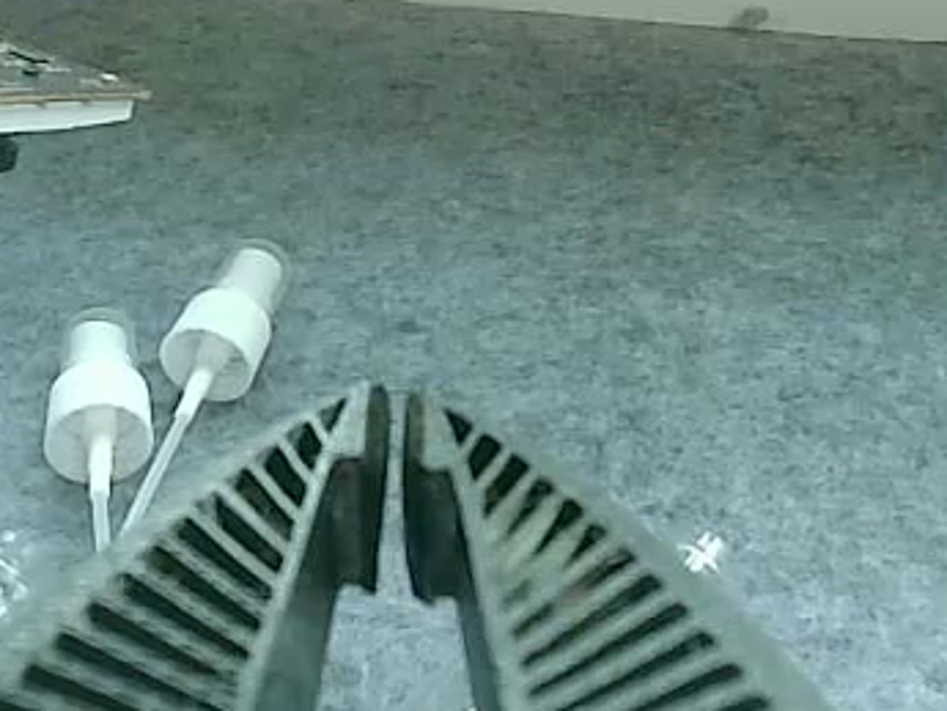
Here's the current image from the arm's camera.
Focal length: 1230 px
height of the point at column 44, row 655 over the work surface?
14.0 centimeters

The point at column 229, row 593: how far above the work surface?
13.5 centimeters

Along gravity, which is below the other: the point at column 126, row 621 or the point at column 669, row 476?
The point at column 669, row 476

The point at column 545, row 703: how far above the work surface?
13.7 centimeters

